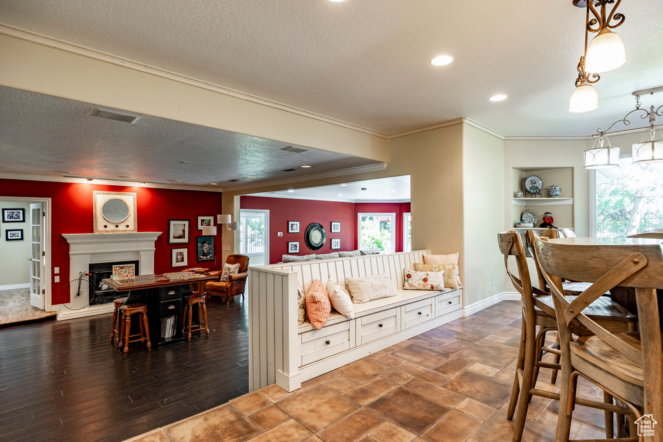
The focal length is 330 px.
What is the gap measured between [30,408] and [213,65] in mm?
3530

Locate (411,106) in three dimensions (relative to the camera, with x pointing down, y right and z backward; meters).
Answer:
(-1.38, 0.97, -4.00)

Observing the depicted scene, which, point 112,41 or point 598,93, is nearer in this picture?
point 112,41

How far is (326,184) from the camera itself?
6.48 metres

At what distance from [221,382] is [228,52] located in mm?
3214

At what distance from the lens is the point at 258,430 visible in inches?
82.2

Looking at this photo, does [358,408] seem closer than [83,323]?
Yes

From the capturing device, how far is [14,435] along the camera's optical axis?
2.62m

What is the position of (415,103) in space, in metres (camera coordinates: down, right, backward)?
(-1.39, 0.99, -3.89)

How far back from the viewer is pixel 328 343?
2.97 m

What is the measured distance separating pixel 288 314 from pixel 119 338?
3398 mm

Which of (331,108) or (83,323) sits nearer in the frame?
(331,108)

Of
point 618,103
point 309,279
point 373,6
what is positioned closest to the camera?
point 373,6

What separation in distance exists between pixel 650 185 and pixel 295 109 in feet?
17.3

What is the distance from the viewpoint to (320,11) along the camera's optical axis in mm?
2184

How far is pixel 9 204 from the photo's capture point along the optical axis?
27.9ft

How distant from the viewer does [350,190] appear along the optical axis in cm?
877

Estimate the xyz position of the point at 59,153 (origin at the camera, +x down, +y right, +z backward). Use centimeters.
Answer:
(-88, -358, -435)

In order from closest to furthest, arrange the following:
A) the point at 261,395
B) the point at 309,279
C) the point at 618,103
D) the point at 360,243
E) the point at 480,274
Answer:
1. the point at 261,395
2. the point at 309,279
3. the point at 618,103
4. the point at 480,274
5. the point at 360,243

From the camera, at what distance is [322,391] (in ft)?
8.46

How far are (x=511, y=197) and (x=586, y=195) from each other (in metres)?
1.18

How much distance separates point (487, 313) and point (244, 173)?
4.82 meters

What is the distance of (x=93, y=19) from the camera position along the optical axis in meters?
2.21
